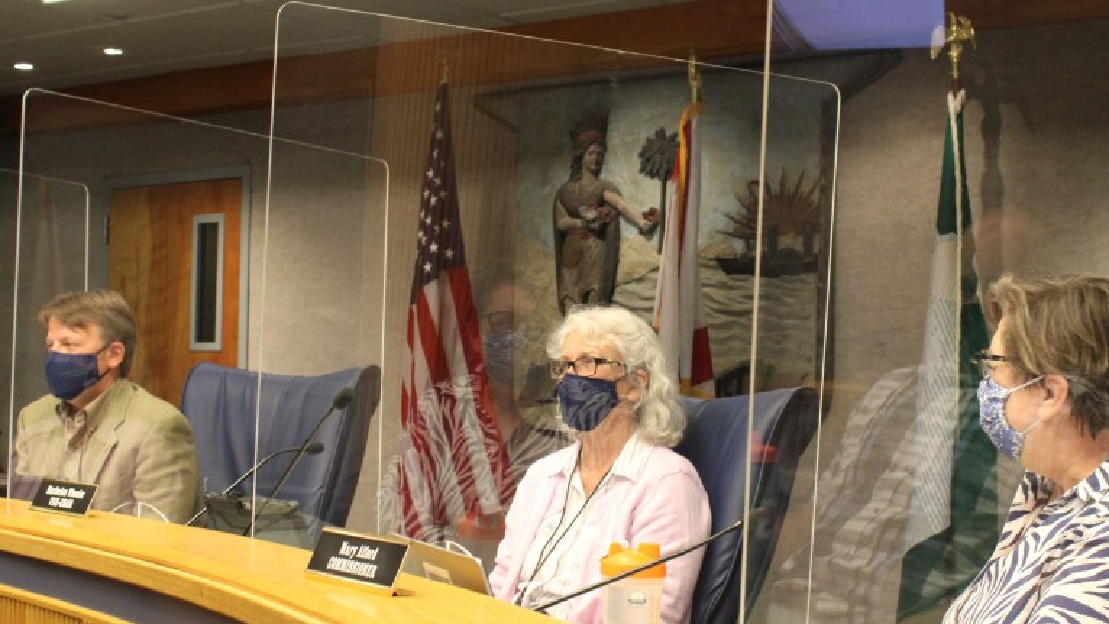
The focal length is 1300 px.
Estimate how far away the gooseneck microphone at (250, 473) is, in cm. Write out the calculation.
Edge pixels: (191, 524), (315, 441)
Physical size parallel to the image plane ≈ 27.7 cm
Size in pixels = √((315 − 191)² + (524 − 441)²) = 149 px
Distance from the camera = focal length × physical size / size in pixels = 1300 × 27.7 / 149 = 241.7 cm
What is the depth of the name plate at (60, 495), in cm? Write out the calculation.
Edge pixels: (36, 491), (92, 501)
Physical size parallel to the image plane ≈ 9.9 cm
Size in pixels = √((92 − 36)² + (501 − 491)²) = 57 px
Distance from the camera = focal length × physical size / size in pixels = 1300 × 9.9 / 57 = 225.8 cm
